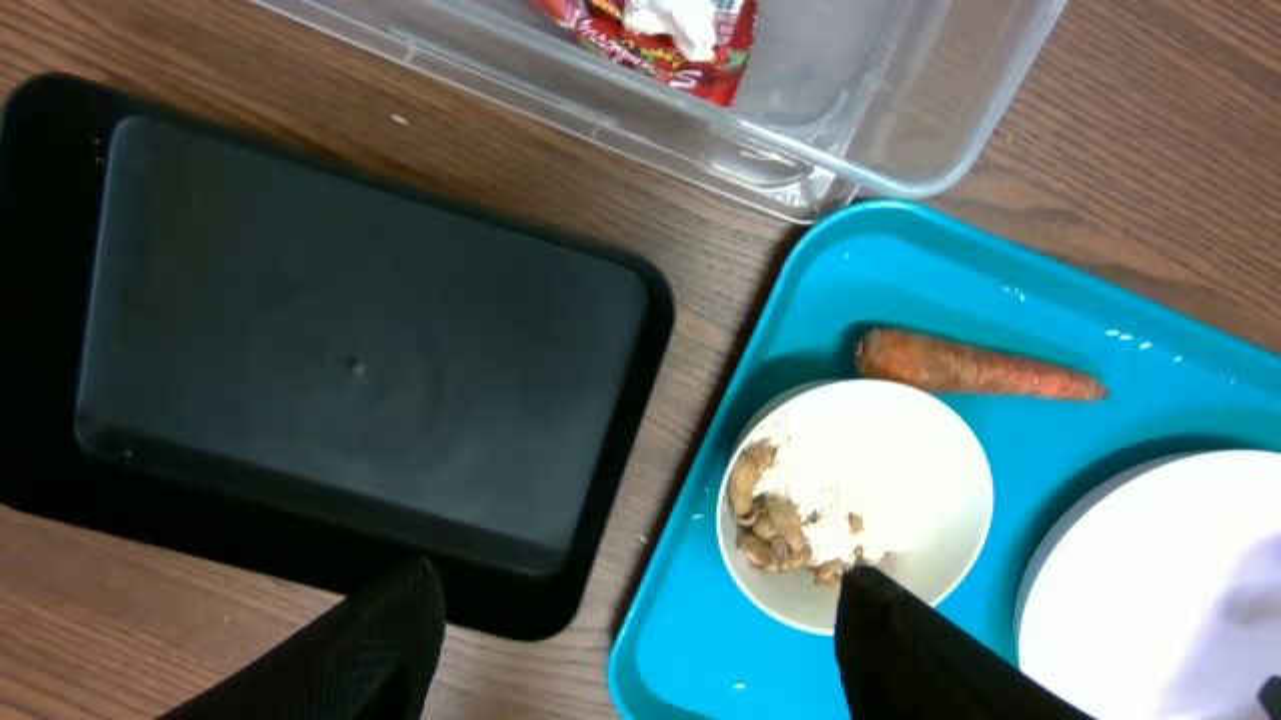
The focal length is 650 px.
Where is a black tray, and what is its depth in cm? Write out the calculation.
Position in the image: (331, 369)
Edges: (228, 563), (353, 173)
Span in the image = √((353 − 228)² + (563 − 173)²) = 410 px
Physical span ≈ 18.9 cm
Distance from the camera = focal length × physical span ÷ span in the image = 650 × 18.9 ÷ 410 = 30.0 cm
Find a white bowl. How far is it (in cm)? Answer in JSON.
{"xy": [909, 449], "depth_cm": 29.6}
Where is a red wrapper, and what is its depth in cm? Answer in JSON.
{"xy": [647, 53], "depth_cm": 25.0}
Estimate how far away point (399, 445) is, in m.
0.319
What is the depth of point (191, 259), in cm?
29.7
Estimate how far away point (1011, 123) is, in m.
0.292
